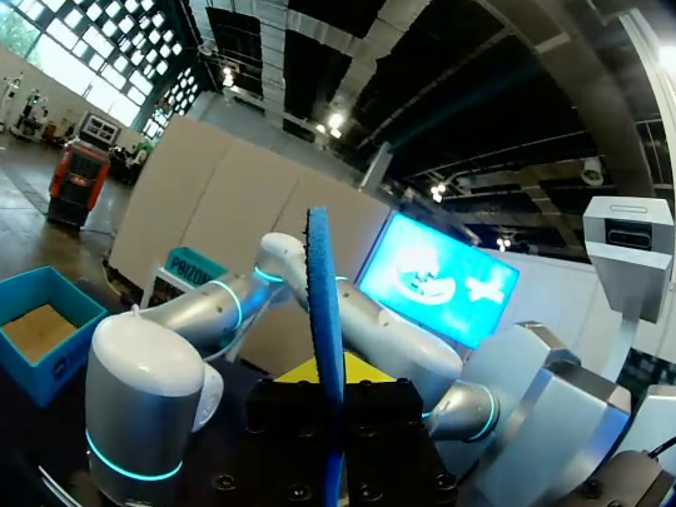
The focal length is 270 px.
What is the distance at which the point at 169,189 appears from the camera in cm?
208.2

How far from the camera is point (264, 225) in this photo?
2.154 metres

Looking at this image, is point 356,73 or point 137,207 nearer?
point 137,207

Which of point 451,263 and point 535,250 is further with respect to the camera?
point 535,250

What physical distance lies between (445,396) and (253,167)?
2234mm

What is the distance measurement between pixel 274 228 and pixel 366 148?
6.162 meters

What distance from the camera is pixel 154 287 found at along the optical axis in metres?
1.537

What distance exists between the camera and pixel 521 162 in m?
4.595

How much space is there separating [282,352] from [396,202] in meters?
6.664

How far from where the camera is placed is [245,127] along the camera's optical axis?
7.247 m

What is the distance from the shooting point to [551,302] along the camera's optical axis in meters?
1.939

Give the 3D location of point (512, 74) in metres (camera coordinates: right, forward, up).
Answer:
(2.837, 2.842, 2.902)

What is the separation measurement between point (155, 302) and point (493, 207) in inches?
308.30

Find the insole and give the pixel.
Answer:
[323, 309]

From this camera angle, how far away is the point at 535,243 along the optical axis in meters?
6.250

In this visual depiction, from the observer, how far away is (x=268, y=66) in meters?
5.388

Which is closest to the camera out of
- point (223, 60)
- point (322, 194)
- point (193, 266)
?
point (193, 266)

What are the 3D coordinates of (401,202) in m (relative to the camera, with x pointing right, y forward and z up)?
(1.963, 7.963, 1.593)
